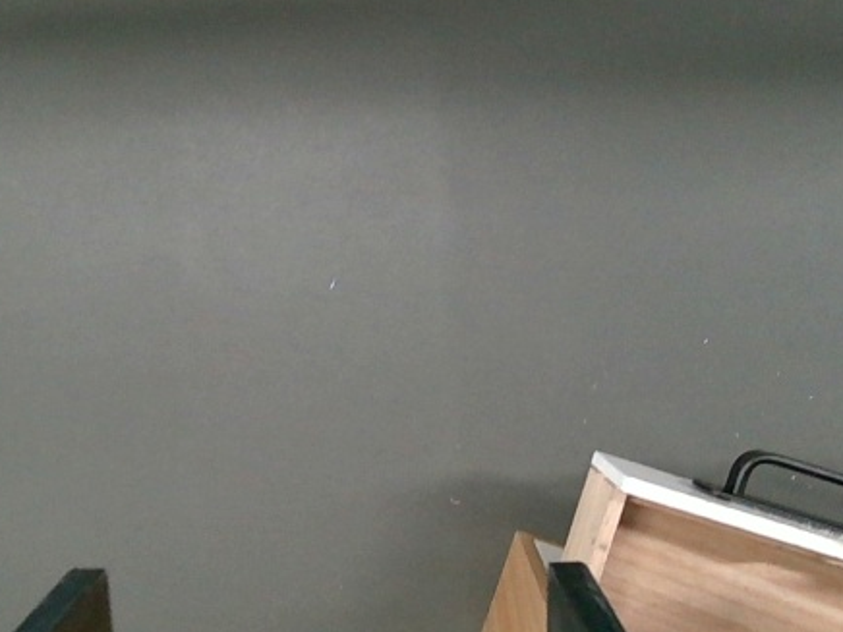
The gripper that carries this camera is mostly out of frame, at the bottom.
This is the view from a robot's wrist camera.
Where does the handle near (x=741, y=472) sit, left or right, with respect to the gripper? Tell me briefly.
Right, judging by the image.

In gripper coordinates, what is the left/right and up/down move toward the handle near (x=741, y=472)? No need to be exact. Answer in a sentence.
Go 23 cm right and 5 cm down.

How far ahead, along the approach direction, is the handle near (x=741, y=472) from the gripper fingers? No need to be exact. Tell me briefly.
Something like 28 cm.

